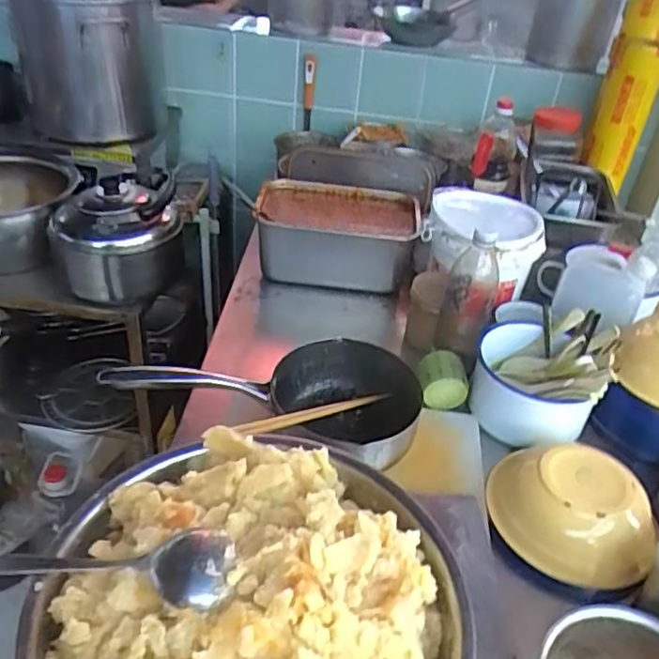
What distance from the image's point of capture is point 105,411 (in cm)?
135.8

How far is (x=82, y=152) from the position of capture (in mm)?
1254

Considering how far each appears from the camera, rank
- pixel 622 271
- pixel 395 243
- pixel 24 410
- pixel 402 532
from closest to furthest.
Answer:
pixel 402 532, pixel 622 271, pixel 395 243, pixel 24 410

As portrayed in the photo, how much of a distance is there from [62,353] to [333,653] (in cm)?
111.4

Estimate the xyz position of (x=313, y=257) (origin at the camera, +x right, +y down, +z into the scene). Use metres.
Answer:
(-0.027, -0.117, 1.048)

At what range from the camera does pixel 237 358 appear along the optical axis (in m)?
0.975

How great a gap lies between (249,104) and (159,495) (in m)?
0.904

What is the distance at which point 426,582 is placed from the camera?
0.514 m

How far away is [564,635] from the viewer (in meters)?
0.558

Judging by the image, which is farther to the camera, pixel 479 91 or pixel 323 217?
pixel 479 91

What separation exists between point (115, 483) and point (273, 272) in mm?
562

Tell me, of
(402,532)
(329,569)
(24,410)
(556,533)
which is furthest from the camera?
(24,410)

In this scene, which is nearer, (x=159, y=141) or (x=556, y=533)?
(x=556, y=533)

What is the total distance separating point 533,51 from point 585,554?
0.976 meters

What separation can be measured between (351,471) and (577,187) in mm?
685

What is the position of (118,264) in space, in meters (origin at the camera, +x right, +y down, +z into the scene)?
(-0.346, -0.107, 1.060)

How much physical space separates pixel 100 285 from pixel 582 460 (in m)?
0.806

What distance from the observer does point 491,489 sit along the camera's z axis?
2.450ft

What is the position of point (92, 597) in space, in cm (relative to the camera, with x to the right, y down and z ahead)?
(-17.2, 19.4, 46.7)

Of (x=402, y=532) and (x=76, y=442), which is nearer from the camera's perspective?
(x=402, y=532)

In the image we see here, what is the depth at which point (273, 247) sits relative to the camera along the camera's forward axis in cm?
103.0

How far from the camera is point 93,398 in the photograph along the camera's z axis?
1371 mm

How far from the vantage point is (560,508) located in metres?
0.701
